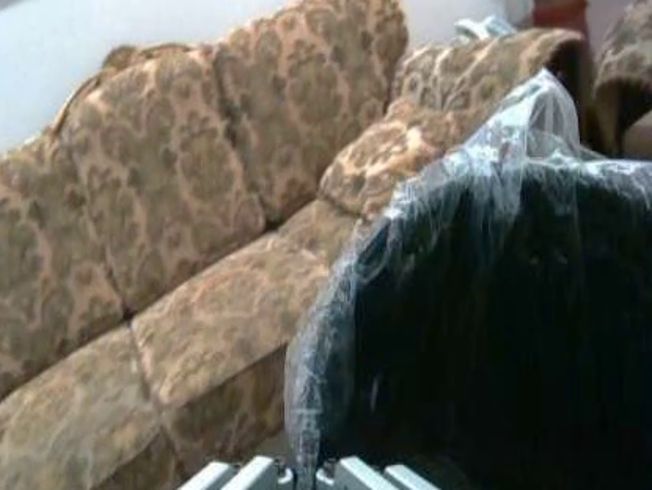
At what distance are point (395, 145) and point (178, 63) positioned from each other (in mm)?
767

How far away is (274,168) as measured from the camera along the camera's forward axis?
1840 mm

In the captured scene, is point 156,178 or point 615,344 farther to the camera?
point 156,178

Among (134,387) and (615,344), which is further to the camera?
(134,387)

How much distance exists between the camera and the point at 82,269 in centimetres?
157.4

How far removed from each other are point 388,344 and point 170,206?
1.522 metres

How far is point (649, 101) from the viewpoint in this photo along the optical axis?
1.521 m

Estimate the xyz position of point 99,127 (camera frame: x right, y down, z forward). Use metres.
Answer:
(-0.746, -0.290, 1.628)

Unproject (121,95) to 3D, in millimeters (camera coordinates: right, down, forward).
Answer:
(-685, -377, 1665)

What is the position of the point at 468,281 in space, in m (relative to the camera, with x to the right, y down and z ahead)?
(0.080, 0.016, 0.297)

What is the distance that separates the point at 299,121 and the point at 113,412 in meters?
1.016

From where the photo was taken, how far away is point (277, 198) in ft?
6.048

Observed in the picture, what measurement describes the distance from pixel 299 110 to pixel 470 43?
603 mm

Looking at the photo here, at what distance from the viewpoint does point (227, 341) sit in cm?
127.8

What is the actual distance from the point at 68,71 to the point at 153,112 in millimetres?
402

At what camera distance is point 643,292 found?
0.276m

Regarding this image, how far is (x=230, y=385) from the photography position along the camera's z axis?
1204 millimetres

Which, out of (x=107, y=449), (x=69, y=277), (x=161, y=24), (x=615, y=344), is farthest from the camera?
(x=161, y=24)

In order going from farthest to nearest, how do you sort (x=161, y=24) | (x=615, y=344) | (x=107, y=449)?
(x=161, y=24), (x=107, y=449), (x=615, y=344)

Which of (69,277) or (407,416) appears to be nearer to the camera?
(407,416)

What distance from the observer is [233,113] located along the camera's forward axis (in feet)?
5.926

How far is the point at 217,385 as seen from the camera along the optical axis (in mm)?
1196

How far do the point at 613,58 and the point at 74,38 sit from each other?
1.731 meters
